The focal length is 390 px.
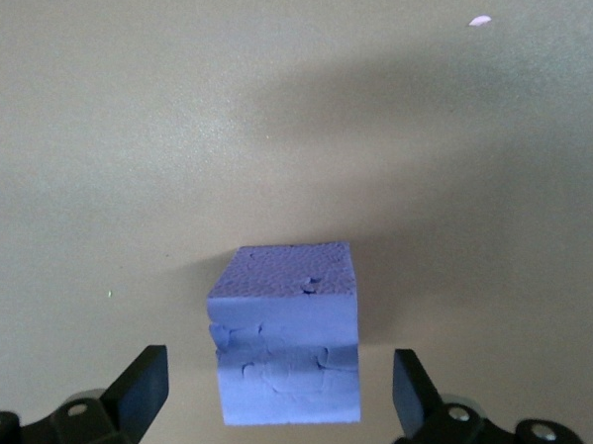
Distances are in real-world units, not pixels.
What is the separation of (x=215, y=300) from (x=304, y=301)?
3.5cm

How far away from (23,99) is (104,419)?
170 millimetres

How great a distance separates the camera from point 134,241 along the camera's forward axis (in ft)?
0.689

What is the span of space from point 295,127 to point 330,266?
70 millimetres

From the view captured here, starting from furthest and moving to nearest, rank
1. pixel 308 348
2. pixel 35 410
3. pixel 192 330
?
pixel 35 410 → pixel 192 330 → pixel 308 348

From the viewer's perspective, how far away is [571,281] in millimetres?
199

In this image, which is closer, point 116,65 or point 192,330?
point 116,65

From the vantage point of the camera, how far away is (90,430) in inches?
3.76

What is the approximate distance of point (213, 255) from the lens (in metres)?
0.209

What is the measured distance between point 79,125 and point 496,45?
20.5 centimetres

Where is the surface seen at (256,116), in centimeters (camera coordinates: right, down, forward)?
(-1.9, -5.2, 18.8)

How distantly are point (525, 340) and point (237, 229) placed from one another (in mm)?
171

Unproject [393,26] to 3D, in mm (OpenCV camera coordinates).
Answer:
(44, -89, 173)

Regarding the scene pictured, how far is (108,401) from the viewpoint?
4.53 inches

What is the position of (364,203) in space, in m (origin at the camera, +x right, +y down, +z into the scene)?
(0.035, -0.010, 0.196)

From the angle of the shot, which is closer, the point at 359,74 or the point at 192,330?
the point at 359,74

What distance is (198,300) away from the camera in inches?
8.54

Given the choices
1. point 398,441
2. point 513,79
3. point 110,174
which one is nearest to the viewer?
point 398,441

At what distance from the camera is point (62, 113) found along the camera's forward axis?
19.4 centimetres

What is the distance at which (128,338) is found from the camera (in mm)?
226

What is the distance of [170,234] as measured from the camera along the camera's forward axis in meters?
0.208
